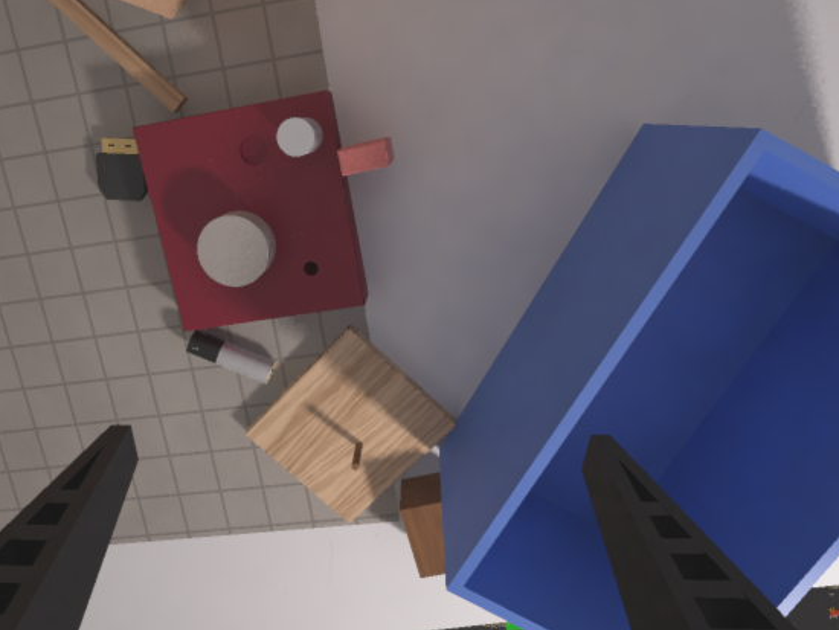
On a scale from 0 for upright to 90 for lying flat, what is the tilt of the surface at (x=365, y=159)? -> 90 deg
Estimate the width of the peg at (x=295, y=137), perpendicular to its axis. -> 0.02 m
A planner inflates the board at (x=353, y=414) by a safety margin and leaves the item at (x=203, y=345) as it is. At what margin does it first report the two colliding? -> 0.01 m
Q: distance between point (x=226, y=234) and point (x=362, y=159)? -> 0.08 m
